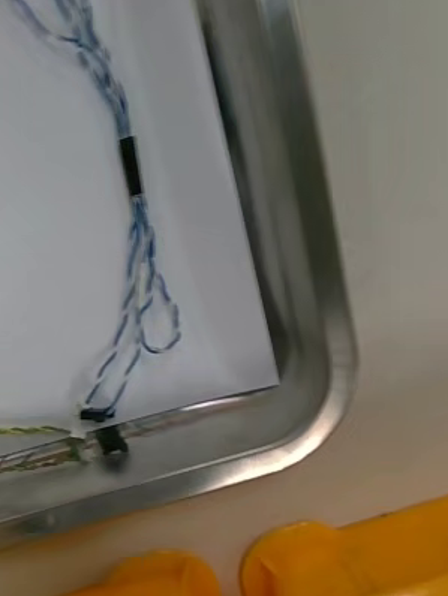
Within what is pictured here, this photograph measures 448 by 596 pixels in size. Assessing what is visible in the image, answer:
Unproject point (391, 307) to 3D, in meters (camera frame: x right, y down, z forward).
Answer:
(0.068, 0.004, 0.243)

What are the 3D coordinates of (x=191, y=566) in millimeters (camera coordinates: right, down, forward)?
(-14, 114, 240)

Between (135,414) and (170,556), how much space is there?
67 millimetres

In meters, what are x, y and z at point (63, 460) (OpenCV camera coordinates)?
(-0.062, 0.063, 0.221)

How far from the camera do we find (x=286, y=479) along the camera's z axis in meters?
0.248

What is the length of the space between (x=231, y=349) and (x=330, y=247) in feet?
0.188

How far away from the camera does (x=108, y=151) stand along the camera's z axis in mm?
211

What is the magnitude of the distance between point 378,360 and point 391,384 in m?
0.013

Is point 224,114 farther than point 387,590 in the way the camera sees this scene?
Yes

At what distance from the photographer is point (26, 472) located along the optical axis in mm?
219

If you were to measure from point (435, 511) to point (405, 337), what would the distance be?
3.05 inches

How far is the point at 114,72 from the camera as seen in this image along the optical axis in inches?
8.18

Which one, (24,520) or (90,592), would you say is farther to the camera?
(90,592)

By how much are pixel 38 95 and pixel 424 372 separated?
0.184 m

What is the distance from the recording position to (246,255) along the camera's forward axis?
0.225 m

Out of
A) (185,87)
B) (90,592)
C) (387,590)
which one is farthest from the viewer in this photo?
(90,592)

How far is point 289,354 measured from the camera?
22.8 centimetres

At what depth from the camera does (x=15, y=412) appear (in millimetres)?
220

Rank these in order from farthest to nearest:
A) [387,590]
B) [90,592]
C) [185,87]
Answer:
[90,592], [185,87], [387,590]

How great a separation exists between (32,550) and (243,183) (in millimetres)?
170

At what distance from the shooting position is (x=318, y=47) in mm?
221

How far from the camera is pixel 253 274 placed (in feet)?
0.744
